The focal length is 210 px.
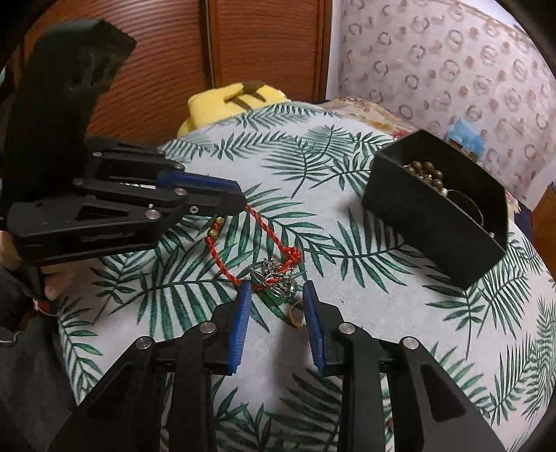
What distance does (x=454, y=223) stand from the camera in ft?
0.363

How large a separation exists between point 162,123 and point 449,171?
883 mm

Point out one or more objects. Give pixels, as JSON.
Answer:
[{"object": "gold ring", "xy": [295, 315]}, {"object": "bracelet", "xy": [268, 240]}]

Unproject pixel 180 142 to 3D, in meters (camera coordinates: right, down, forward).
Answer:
(-0.145, -0.140, 0.279)

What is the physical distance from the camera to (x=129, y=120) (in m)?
0.555

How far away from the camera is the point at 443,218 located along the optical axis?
118 millimetres

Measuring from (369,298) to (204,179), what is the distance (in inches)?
5.34

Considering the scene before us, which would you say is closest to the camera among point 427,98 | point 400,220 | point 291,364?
point 291,364

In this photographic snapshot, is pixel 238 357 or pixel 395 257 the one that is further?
pixel 395 257

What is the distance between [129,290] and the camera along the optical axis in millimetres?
134

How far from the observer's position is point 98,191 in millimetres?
75

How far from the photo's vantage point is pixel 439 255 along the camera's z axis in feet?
0.439

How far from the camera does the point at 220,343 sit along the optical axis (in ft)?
0.224

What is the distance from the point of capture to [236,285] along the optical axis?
0.455 feet

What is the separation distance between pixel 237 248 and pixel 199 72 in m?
0.847

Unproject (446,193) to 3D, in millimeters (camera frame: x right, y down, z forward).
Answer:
(165, -41, 158)

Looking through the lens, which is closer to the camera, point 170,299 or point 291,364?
point 291,364

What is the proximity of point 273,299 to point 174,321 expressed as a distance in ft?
0.225
